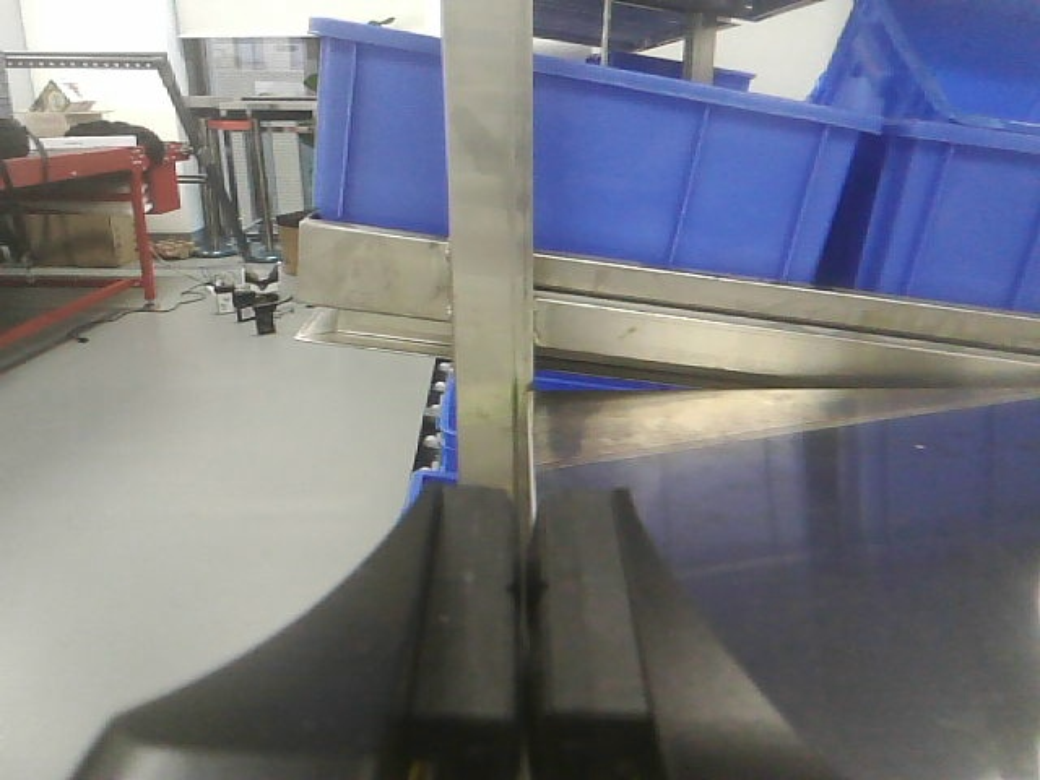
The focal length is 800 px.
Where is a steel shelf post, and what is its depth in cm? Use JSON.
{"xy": [488, 244], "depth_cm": 59.2}
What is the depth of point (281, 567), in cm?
160.7
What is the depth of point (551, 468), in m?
0.486
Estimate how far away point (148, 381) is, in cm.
270.3
